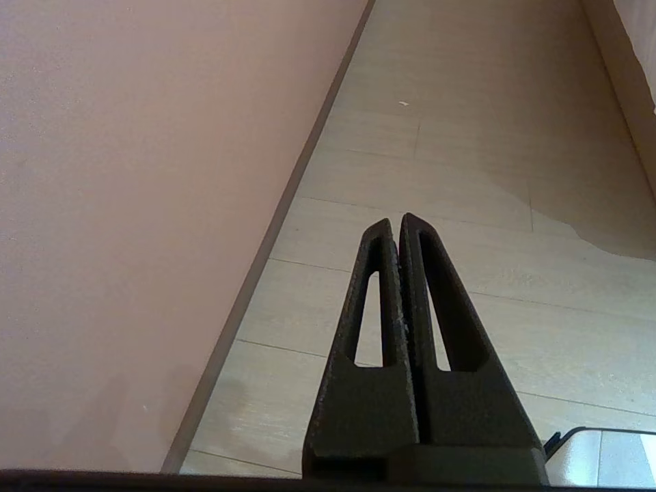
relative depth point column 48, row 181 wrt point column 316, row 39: -0.699 meters
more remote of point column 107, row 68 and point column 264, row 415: point column 264, row 415
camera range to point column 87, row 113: 0.406 meters
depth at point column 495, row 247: 0.956 meters
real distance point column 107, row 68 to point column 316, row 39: 0.753 meters
